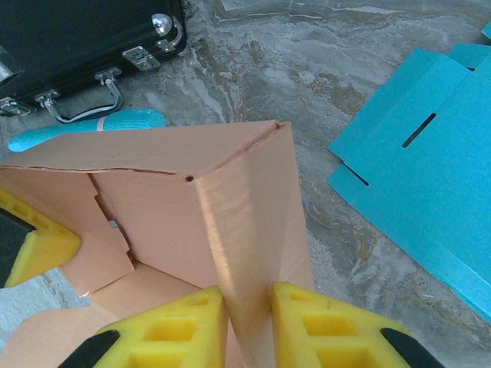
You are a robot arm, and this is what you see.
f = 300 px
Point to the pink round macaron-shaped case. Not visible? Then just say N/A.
N/A
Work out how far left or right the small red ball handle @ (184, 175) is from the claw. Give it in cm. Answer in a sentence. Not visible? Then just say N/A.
N/A
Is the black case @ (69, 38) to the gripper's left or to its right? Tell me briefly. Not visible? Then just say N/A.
Should be left.
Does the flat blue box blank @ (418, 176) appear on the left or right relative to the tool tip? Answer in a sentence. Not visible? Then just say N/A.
The answer is right.
